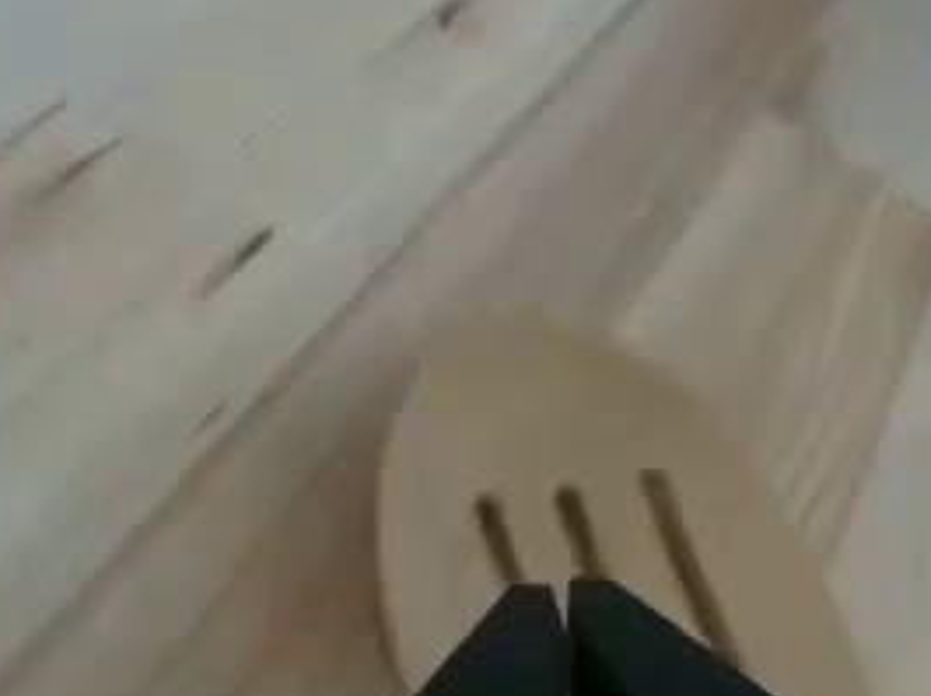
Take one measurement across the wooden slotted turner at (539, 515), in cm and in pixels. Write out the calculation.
Real size ≈ 6.0 cm
Endpoints: (381, 488), (819, 565)
Size in the image = √((819 - 381)² + (565 - 488)²) = 445 px
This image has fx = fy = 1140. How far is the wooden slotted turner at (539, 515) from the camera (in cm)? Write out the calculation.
Distance from the camera = focal length · real size / size in the image = 1140 · 6.0 / 445 = 15.4 cm
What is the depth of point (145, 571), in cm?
13.1
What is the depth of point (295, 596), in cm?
13.5
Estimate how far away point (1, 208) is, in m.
0.15
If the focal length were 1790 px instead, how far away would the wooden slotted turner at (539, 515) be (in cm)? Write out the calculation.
Distance from the camera = focal length · real size / size in the image = 1790 · 6.0 / 445 = 24.1 cm
